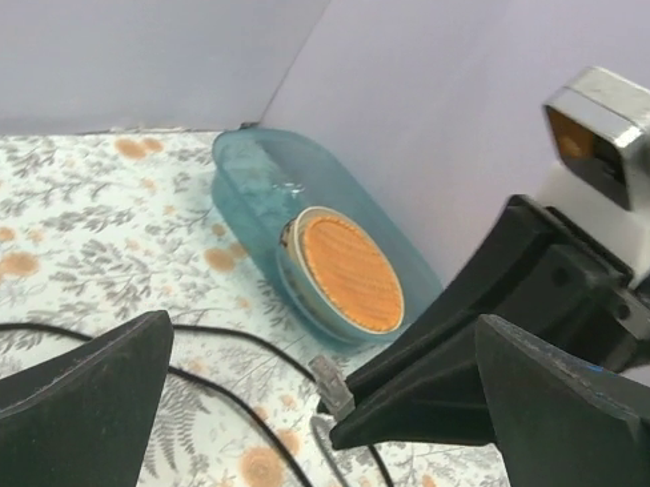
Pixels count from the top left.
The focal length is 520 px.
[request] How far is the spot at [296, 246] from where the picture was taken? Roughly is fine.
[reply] The camera sees the spot at [296, 246] at a depth of 25 inches.
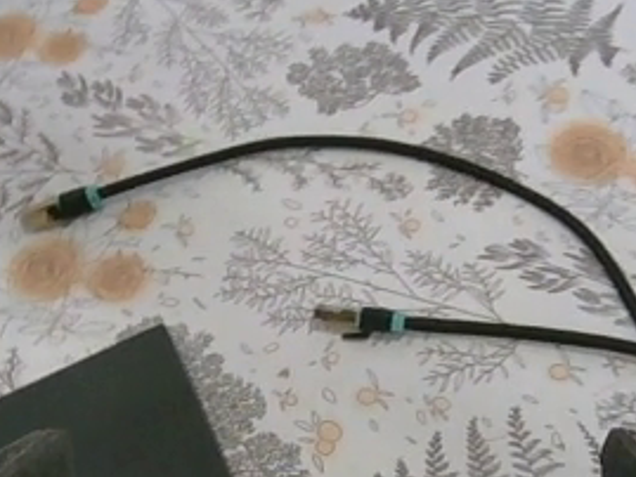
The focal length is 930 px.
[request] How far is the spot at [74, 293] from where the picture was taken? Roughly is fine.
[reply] The camera sees the spot at [74, 293] at a depth of 19 inches.
